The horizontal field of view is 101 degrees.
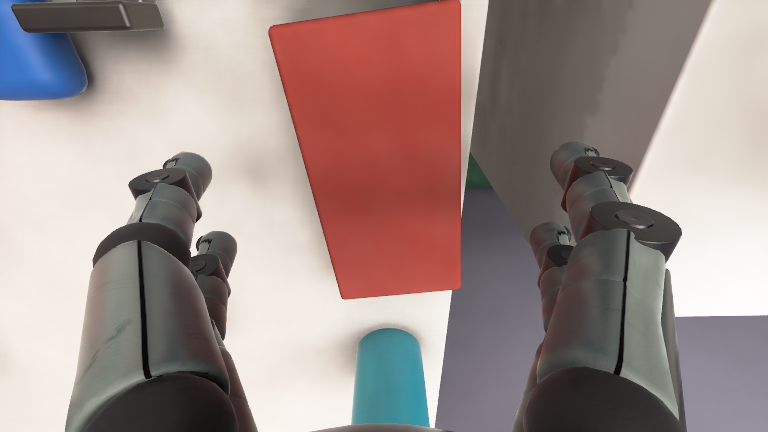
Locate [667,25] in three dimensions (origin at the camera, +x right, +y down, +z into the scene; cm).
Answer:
(11.9, -8.0, 13.5)

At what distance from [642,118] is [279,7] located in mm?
177

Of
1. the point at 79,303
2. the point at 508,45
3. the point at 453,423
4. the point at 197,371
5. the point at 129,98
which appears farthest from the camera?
the point at 453,423

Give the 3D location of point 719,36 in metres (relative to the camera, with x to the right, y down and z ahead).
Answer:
(0.127, -0.068, 0.122)

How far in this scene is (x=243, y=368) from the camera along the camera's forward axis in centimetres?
30.1

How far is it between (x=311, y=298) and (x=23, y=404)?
35.4cm

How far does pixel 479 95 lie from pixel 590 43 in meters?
0.226

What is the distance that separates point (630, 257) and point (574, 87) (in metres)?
0.181

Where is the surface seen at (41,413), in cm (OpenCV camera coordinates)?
(-36.7, 21.2, 34.3)

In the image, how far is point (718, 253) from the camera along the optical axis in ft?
0.582

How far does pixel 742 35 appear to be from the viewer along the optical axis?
0.398 ft

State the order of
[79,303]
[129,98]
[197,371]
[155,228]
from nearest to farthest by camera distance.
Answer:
[197,371]
[155,228]
[129,98]
[79,303]

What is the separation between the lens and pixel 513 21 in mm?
295

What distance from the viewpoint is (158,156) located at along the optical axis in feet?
0.620

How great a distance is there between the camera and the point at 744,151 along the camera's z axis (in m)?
0.146

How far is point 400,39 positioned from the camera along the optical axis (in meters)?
0.132

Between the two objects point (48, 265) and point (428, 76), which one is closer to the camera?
point (428, 76)

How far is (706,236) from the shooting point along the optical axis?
0.171m

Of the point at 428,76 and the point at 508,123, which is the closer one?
the point at 428,76

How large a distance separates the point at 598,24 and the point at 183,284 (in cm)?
23.0

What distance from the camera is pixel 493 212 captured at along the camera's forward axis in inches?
37.11

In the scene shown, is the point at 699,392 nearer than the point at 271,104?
No

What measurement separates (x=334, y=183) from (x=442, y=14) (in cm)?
9.0
